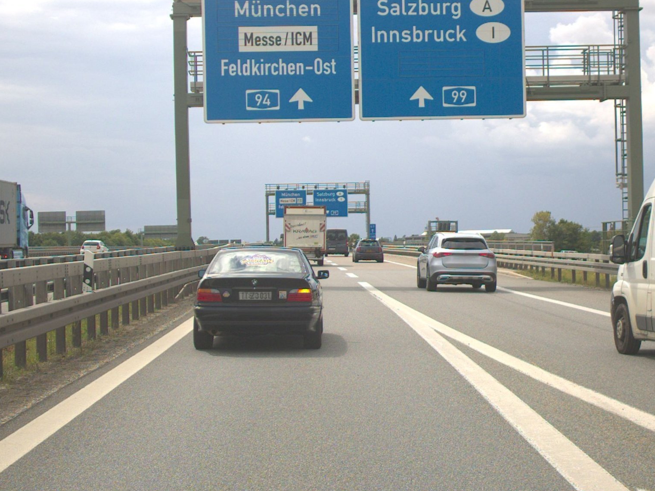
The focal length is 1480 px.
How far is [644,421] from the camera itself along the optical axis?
12072 mm

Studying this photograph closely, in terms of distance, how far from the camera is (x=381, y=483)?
897 cm

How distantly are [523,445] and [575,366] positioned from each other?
6663 millimetres

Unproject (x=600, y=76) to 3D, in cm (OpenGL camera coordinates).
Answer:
(874, 537, -4716)

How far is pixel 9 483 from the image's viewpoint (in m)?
9.04

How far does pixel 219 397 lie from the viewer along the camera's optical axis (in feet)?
45.5

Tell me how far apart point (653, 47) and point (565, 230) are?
26.4ft

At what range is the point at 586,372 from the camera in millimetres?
16407

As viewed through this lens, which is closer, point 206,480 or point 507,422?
point 206,480

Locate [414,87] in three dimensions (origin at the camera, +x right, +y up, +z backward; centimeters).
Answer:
(276, 498, -4671)

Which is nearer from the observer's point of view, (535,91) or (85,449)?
(85,449)

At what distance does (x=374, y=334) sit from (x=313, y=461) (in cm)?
1245

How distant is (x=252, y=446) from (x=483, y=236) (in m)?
29.3

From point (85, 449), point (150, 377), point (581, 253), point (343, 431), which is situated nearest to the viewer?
point (85, 449)

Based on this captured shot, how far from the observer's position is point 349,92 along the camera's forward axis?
46672mm

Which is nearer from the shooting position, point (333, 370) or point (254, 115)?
point (333, 370)

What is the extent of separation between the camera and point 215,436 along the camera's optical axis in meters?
11.1

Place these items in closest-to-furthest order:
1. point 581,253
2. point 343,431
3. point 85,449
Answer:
point 85,449 < point 343,431 < point 581,253

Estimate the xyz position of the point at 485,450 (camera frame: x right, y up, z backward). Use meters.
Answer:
(1.10, -1.42, -10.26)

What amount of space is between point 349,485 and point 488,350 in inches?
420

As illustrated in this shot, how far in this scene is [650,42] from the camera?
47.4m

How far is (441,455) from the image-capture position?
997 centimetres

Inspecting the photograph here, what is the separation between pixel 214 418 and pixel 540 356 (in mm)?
7310
